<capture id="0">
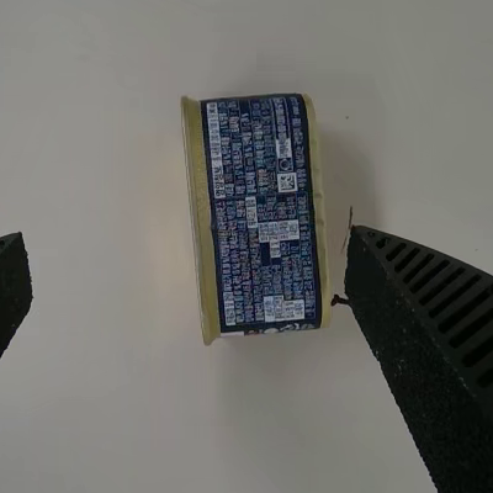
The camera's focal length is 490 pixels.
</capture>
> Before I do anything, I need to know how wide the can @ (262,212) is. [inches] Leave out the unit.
2.0
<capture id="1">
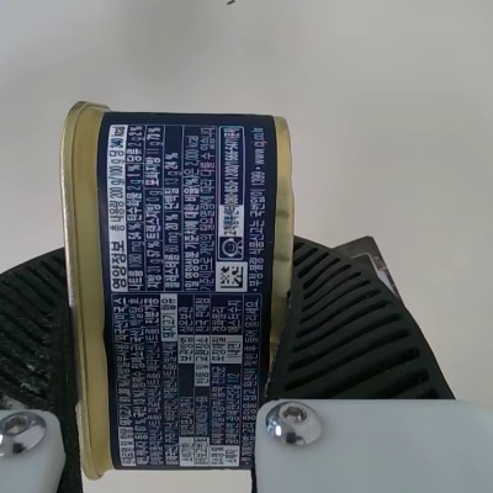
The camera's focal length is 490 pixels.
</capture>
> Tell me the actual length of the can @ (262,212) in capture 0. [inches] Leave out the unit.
3.6
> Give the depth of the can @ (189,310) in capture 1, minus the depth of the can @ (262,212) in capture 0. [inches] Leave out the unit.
-3.4
